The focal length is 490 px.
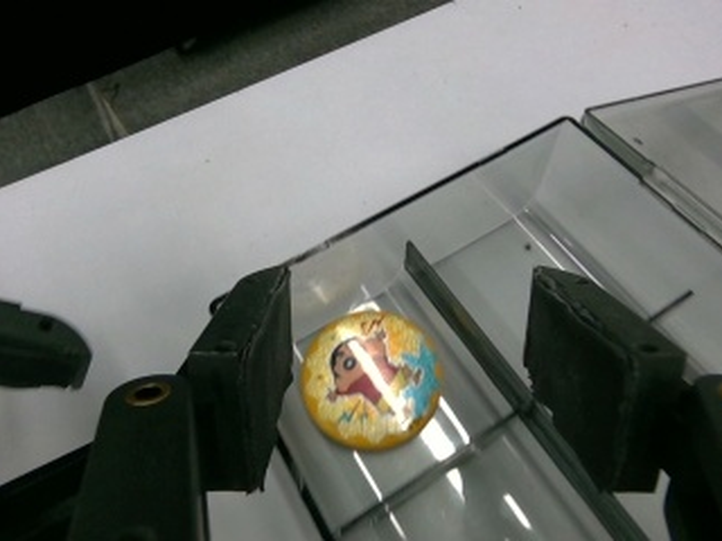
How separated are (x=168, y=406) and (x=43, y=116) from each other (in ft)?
4.590

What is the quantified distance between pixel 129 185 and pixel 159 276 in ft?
0.165

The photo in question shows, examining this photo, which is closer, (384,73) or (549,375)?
(549,375)

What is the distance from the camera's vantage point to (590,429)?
0.238 feet

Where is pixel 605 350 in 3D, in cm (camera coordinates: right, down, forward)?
(3.4, 1.1, 6.8)

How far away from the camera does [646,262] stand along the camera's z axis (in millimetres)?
152

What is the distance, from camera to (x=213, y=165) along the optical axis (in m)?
0.212

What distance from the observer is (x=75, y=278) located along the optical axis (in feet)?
0.617

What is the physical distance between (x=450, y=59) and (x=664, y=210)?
0.137 metres

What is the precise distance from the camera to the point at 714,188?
0.184 meters

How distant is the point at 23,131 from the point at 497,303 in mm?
1349

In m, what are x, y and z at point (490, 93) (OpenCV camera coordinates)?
(0.059, -0.081, 0.223)

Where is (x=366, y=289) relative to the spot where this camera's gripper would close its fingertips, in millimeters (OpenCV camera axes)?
(-8, 0, 55)

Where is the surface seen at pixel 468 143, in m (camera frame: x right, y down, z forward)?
(0.046, -0.054, 0.209)

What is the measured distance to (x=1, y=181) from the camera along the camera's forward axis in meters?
1.089

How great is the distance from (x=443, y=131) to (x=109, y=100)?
4.041 ft

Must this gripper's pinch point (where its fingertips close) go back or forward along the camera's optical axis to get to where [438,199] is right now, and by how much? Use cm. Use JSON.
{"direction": "forward", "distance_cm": 3.2}

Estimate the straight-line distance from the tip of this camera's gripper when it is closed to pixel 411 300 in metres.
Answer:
0.057

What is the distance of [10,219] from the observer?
0.204 m

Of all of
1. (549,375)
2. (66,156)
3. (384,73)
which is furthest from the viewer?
(66,156)

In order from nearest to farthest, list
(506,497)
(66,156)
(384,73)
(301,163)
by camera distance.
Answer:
(506,497) → (301,163) → (384,73) → (66,156)

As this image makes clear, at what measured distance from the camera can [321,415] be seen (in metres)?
0.147

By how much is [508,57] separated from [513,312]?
0.448ft

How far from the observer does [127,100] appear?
119.3cm

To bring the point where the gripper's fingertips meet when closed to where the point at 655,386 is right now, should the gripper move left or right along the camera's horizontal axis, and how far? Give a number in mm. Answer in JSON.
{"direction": "right", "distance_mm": 28}

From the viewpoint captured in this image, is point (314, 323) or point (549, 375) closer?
point (549, 375)

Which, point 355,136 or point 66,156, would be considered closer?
point 355,136
